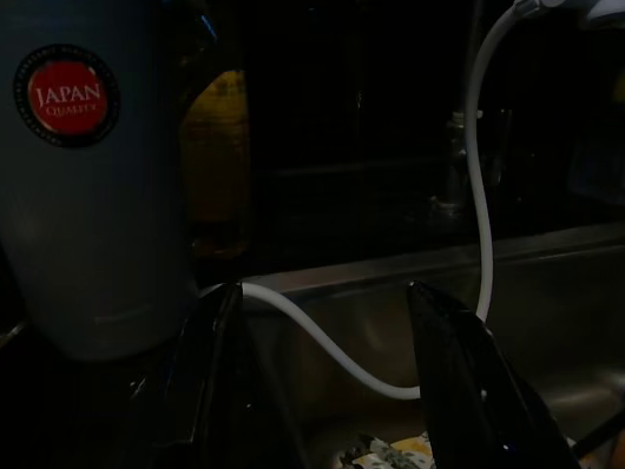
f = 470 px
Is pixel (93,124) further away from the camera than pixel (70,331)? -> nope
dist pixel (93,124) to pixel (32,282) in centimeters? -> ~10.6 centimeters
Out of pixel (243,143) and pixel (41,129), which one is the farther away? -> It would be pixel (243,143).
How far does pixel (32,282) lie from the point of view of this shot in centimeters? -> 26.9 centimeters, roughly.
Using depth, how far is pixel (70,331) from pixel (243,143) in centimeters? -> roughly 21.4 centimeters
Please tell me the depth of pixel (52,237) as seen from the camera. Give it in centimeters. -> Roughly 25.3 centimeters from the viewpoint.
